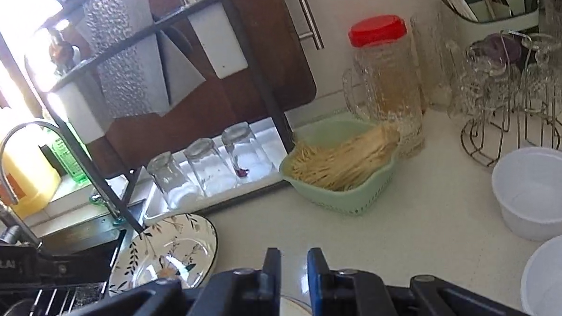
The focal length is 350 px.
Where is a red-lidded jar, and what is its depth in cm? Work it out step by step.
Pixel: (384, 73)
Opposite edges: (344, 90), (420, 83)
Apparent size = √((420 − 344)² + (90 − 83)²) = 76 px
True size ≈ 10.9 cm
Distance from the camera = focal length × true size ÷ apparent size = 350 × 10.9 ÷ 76 = 50.2 cm
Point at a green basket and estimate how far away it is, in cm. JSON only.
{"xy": [344, 168], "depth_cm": 42.0}
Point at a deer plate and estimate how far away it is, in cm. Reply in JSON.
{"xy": [171, 251], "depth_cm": 49.0}
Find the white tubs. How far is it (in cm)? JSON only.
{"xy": [538, 192], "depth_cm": 34.8}
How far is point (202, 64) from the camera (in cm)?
44.3
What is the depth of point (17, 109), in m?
0.684
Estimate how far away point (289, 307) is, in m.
0.317
